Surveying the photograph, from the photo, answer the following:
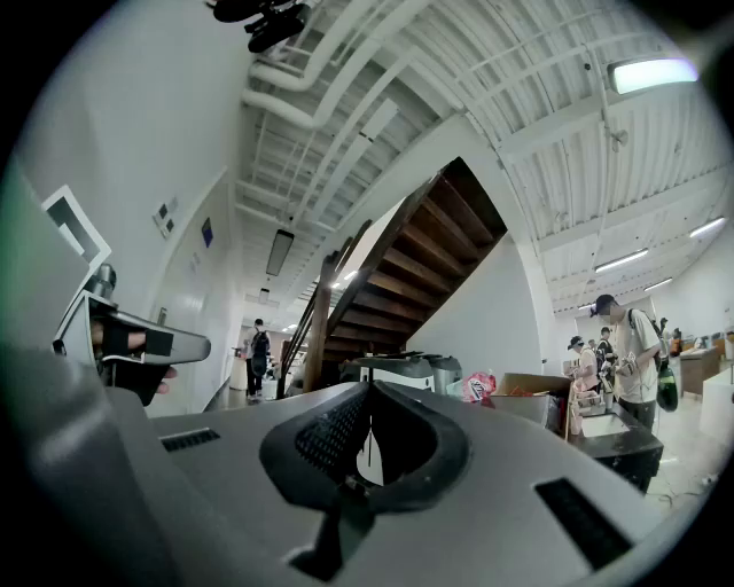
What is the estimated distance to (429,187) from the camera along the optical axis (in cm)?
130.5

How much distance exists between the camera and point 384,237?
1.611 m

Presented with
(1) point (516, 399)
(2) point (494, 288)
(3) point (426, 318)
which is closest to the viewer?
(1) point (516, 399)

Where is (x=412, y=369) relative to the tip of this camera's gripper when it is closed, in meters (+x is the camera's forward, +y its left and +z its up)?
(1.027, -0.295, -0.497)

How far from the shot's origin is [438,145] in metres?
1.013

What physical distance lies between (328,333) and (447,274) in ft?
5.650

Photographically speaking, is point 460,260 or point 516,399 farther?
point 460,260

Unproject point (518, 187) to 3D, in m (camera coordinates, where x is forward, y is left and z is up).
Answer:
(1.182, -1.378, 0.964)

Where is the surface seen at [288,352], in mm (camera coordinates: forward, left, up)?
(3284, 1700, -1274)

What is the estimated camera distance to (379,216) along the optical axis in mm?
1759

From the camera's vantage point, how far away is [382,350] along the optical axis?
274.4 centimetres

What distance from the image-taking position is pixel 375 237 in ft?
6.217

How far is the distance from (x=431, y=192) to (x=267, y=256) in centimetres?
286.0

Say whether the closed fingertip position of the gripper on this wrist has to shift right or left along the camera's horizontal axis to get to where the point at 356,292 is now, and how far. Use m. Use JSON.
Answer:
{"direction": "left", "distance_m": 0.146}

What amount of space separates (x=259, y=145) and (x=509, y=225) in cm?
260.9

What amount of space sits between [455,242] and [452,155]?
970mm

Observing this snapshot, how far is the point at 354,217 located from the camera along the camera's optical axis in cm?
178.9

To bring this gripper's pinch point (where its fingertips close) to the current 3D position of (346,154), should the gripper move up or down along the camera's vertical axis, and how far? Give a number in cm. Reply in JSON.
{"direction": "up", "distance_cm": 108.1}

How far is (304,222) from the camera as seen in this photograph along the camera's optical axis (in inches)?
88.50

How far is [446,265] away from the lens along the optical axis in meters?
1.981

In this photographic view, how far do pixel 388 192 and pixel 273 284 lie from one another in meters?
3.919

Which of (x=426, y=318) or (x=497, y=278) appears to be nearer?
(x=497, y=278)

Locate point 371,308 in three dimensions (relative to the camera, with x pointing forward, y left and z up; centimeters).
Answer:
(223.8, -0.2, -23.5)

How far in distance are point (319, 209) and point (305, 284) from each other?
7.737ft

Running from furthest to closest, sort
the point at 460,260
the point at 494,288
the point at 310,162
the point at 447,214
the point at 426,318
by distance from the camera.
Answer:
the point at 426,318 → the point at 460,260 → the point at 494,288 → the point at 447,214 → the point at 310,162

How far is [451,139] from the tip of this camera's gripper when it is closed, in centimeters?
154.3

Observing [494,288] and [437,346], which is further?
[437,346]
